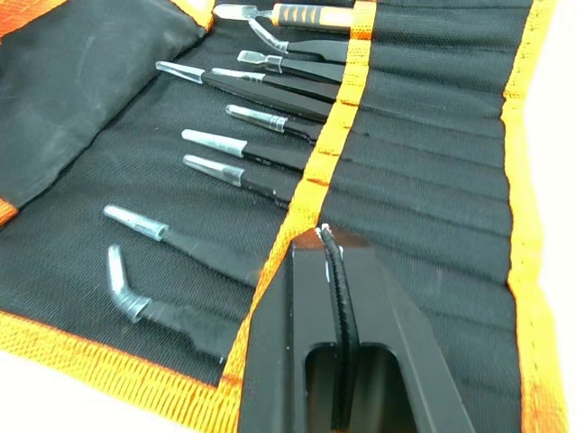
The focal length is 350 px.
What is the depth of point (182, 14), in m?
0.168
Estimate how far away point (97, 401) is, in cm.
8.1
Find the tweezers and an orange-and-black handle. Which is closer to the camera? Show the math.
Tweezers: pixel (277, 98), depth ≈ 14.0 cm
Orange-and-black handle: pixel (295, 15), depth ≈ 16.1 cm
Compare the depths: 14.0 < 16.1
Closer to the camera: tweezers
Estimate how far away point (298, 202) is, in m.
0.115
